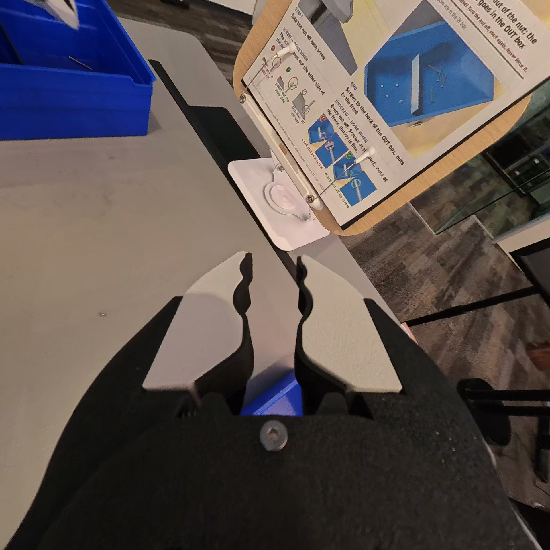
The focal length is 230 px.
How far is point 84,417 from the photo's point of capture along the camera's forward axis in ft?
0.18

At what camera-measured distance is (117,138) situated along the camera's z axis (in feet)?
1.28

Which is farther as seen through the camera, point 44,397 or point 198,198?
point 198,198

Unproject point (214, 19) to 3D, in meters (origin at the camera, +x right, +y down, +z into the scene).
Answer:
(-0.606, -2.586, 2.331)

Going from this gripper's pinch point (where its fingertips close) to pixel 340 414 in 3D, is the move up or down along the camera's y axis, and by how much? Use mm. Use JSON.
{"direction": "down", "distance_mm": 44}

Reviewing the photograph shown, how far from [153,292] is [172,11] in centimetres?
301.7

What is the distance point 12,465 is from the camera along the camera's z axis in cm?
20.6

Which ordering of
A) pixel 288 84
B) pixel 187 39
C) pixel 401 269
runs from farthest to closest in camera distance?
pixel 401 269, pixel 187 39, pixel 288 84

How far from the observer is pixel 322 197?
1.031 ft

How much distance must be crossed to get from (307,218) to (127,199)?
0.33 meters

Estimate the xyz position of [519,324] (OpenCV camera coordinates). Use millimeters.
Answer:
(2451, 492, 2313)

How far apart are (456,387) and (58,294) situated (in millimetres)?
2071

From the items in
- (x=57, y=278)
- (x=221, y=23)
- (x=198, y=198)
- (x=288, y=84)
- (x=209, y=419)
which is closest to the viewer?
(x=209, y=419)

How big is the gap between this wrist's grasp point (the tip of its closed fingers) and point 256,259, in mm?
270

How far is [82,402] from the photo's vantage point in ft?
0.19

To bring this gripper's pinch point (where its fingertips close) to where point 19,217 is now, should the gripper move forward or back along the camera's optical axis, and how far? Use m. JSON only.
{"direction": "forward", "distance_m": 0.142}

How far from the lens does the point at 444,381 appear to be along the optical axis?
0.06 m

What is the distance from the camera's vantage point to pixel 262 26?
0.33m

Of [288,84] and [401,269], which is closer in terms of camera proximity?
[288,84]

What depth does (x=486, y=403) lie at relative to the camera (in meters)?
1.46

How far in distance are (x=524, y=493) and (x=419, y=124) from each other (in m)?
2.29

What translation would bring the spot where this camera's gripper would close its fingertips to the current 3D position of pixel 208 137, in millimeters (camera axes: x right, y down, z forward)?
(-139, -280, 344)

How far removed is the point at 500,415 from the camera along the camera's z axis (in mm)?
1469

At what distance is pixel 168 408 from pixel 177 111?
0.59 meters

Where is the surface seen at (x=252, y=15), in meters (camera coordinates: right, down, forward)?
(-0.258, -2.973, 2.645)

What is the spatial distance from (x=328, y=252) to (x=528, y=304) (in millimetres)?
3479
